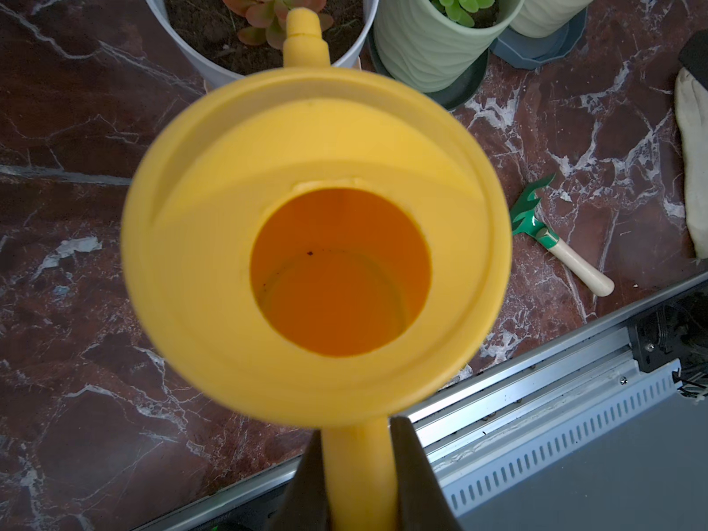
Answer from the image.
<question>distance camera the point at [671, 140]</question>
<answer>Depth: 374 mm.</answer>
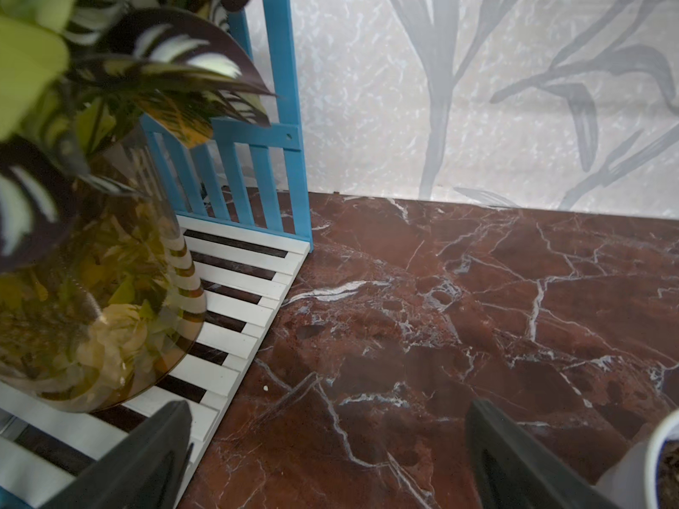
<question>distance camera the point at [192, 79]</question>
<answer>Depth: 95 mm.</answer>
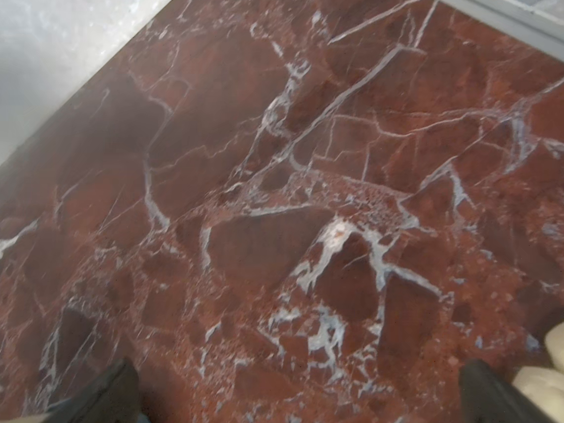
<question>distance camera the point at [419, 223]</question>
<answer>Depth: 202 mm.</answer>
